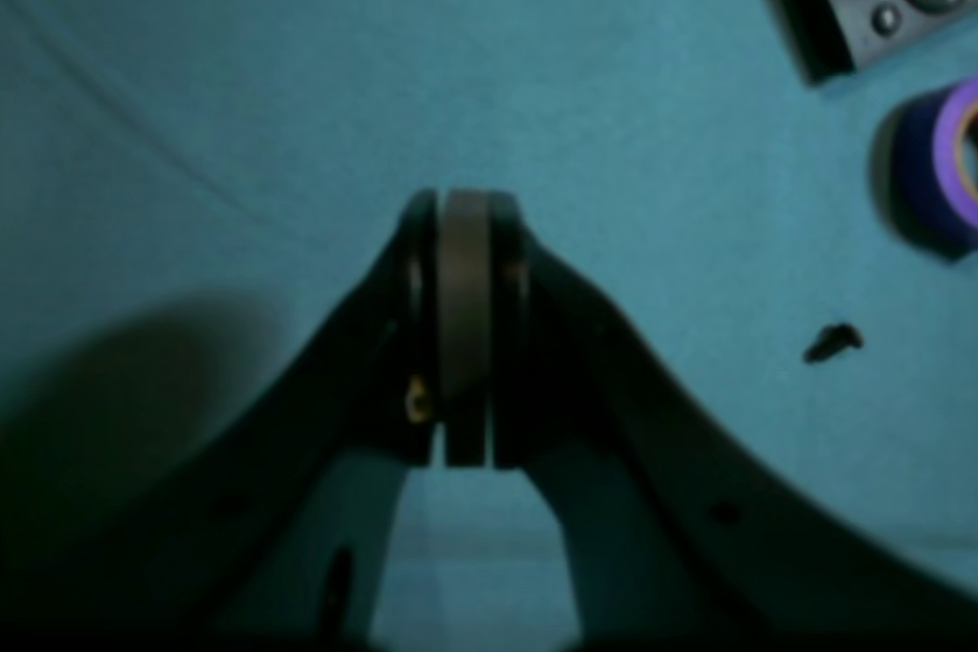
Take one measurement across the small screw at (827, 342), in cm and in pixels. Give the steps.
Physical span ≈ 1.8 cm
Edges: (804, 351), (858, 331)
Span in the image = √((858 − 804)² + (351 − 331)²) = 58 px
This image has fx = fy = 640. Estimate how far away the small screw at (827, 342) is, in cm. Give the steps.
Depth = focal length × physical span / span in the image = 640 × 1.8 / 58 = 19.9 cm
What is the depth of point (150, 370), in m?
0.161
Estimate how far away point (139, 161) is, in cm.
16.2
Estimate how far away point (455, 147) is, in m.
0.179
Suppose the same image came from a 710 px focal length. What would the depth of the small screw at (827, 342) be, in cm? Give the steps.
Depth = focal length × physical span / span in the image = 710 × 1.8 / 58 = 22.0 cm
